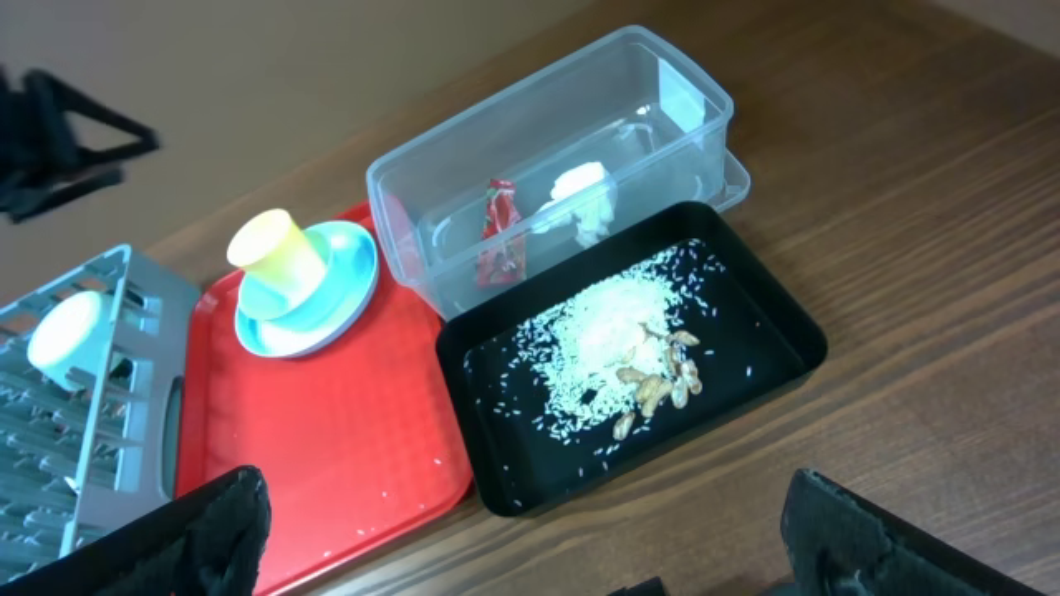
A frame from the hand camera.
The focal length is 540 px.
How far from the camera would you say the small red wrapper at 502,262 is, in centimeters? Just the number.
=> 46.0
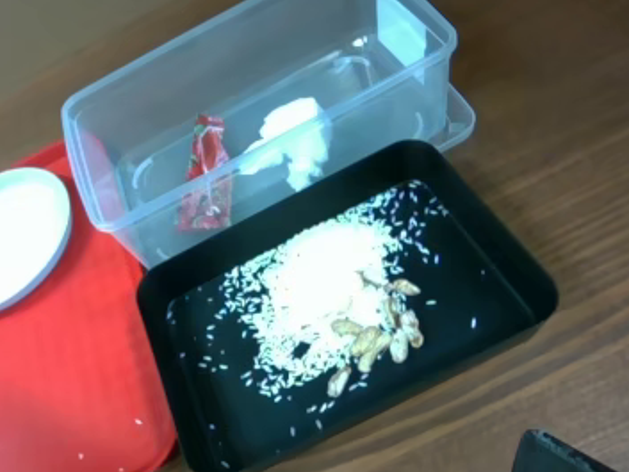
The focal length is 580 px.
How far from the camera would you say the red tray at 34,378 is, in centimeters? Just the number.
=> 50.5
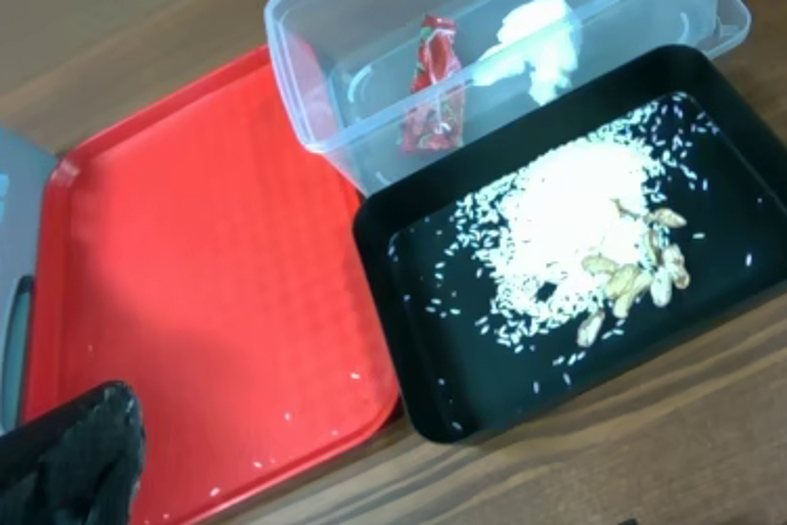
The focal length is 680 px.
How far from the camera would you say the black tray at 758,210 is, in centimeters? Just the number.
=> 42.2
